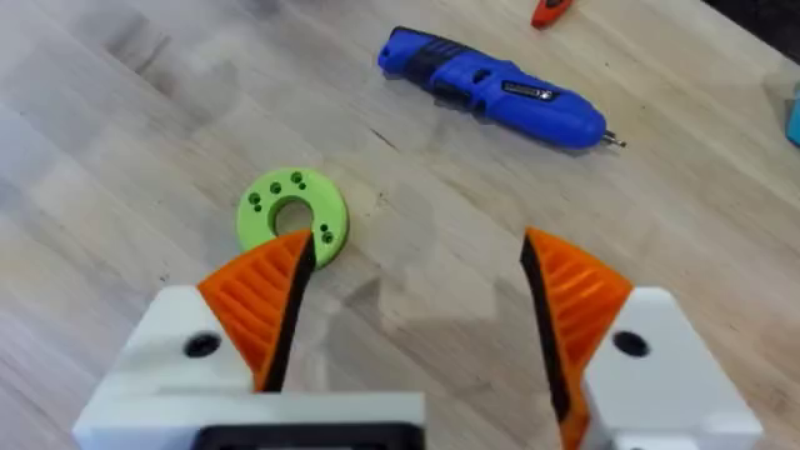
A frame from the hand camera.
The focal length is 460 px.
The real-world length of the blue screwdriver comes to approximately 0.20 m.
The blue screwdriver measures 0.05 m across.
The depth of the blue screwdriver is 0.37 m.
